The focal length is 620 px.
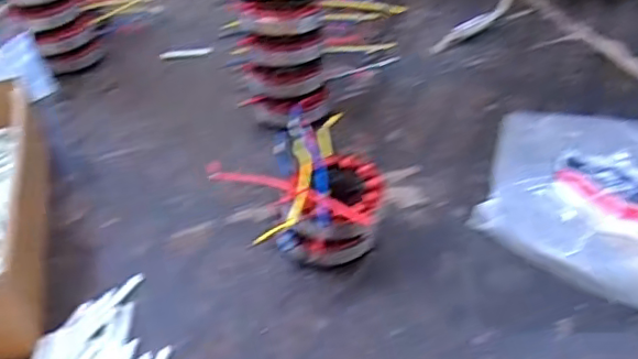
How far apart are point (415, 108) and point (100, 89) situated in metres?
0.41

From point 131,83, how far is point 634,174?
59.9cm

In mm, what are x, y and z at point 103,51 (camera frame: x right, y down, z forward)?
(-299, -178, 856)

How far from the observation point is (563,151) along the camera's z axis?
0.62m

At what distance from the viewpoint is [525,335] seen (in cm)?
48.3

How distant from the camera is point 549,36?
0.80m

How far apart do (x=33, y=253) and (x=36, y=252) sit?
0.045ft

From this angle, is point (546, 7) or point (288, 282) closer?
point (288, 282)

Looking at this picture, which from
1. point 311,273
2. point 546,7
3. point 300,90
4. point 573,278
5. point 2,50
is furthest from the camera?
point 546,7

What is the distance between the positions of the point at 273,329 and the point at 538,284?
8.70 inches

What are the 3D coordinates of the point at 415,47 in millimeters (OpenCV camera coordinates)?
(124, -170, 813)

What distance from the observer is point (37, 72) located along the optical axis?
0.72 metres

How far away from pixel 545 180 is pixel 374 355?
215 millimetres

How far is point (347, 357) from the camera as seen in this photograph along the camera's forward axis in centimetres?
47.8

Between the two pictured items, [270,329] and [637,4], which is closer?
[270,329]

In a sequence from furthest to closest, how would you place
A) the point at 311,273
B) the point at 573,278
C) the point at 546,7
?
1. the point at 546,7
2. the point at 311,273
3. the point at 573,278

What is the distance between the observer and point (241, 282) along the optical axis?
0.54 m

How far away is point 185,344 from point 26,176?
0.21 metres

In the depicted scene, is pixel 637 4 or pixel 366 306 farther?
pixel 637 4

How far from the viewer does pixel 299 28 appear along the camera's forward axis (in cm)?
66.0

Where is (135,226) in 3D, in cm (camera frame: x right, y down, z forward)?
(-18.0, 4.6, 60.5)

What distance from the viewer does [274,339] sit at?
19.45 inches

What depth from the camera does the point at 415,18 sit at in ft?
2.89
